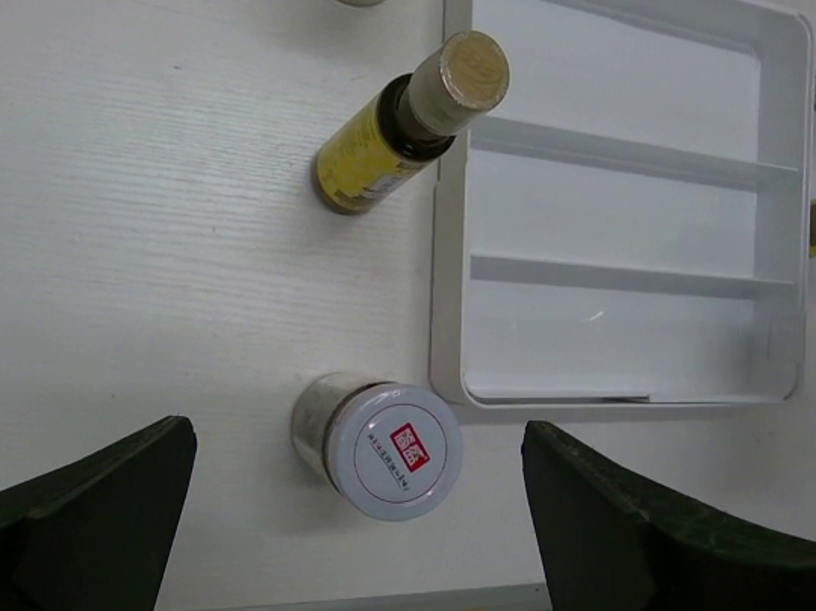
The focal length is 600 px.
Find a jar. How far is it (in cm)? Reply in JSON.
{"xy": [382, 439], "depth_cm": 25.7}
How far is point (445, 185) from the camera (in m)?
0.348
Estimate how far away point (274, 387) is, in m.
0.335
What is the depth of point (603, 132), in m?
0.399
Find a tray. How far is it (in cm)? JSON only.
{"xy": [621, 215], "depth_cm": 40.6}
